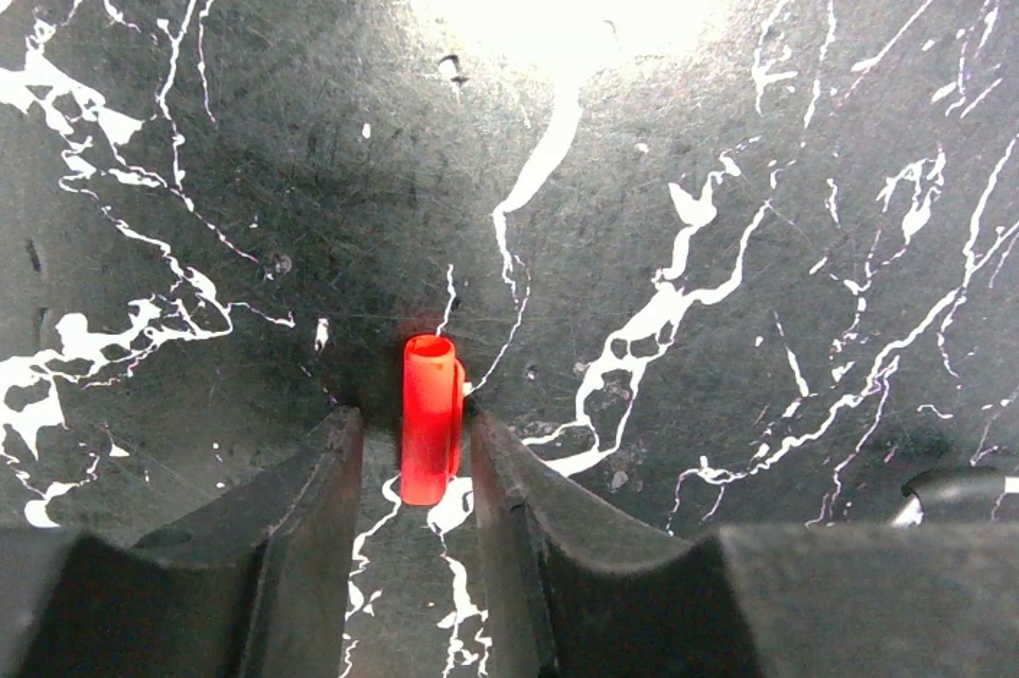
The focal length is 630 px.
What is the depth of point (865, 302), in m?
0.154
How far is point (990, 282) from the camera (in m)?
0.156
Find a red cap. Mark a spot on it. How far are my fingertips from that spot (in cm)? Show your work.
Where the fingertips would meet: at (413, 420), depth ≈ 14.9 cm
Red cap: at (432, 419), depth ≈ 13.9 cm
Ahead = object depth − fingertip depth = 13.9 − 14.9 = -1.0 cm
Right of the fingertips ≈ 0.4 cm
Down from the fingertips ≈ -0.2 cm
Distance = √(ahead² + right² + down²) = √((-1.0)² + 0.4² + (-0.2)²) = 1.1 cm
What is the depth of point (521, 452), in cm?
11.4
